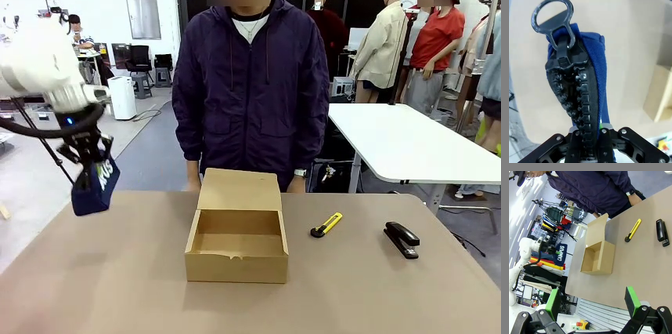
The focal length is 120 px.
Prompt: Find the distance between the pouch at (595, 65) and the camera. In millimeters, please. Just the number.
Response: 97

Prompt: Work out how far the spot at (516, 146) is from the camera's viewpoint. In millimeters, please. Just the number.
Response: 1539

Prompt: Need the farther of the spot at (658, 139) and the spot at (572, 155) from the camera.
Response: spot at (658, 139)

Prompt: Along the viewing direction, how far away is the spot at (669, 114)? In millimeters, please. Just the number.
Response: 409

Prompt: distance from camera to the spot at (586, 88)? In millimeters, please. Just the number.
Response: 88

